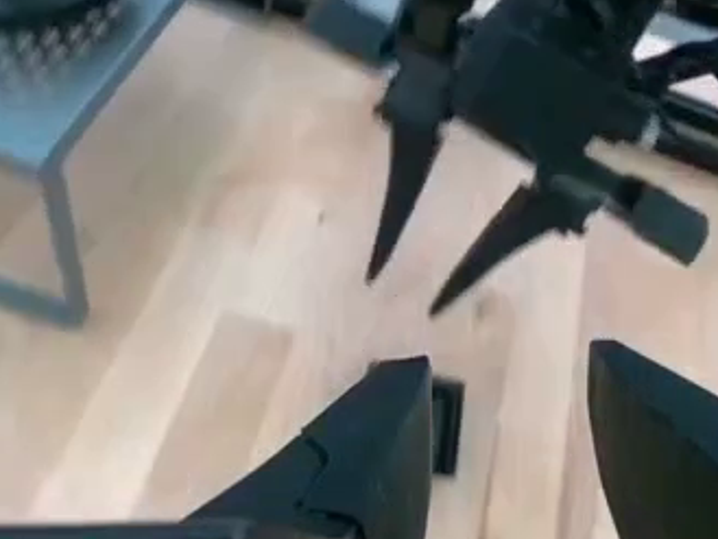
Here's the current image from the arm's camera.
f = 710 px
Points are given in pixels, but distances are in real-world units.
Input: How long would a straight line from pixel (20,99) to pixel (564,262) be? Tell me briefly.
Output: approx 374mm
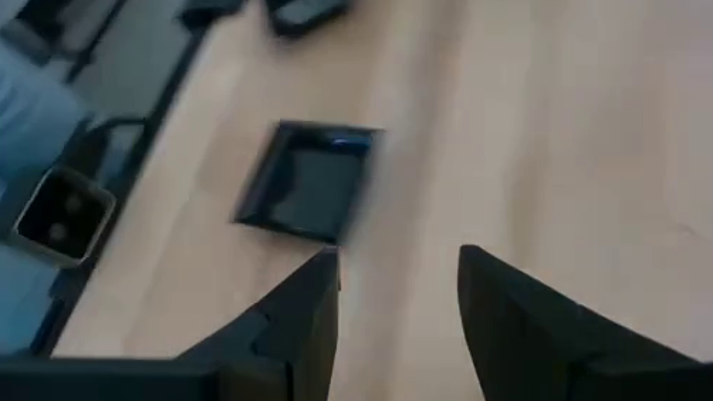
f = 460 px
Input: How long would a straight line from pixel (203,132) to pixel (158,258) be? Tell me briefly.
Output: approx 84mm
